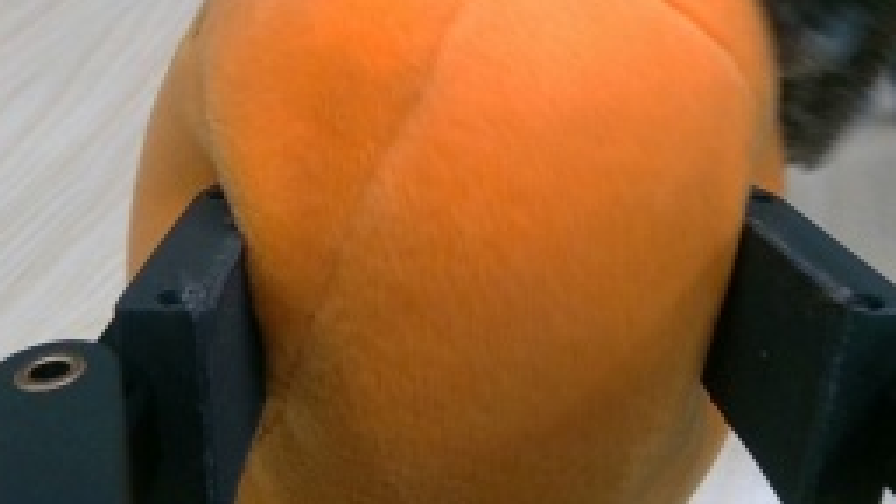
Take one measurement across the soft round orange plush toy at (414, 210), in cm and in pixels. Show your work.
Actual size ≈ 7.9 cm
Opposite edges: (138, 210), (743, 210)
Apparent size = 743 - 138 = 605 px
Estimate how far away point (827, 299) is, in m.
0.071
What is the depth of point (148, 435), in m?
0.069
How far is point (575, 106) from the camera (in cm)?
7.5
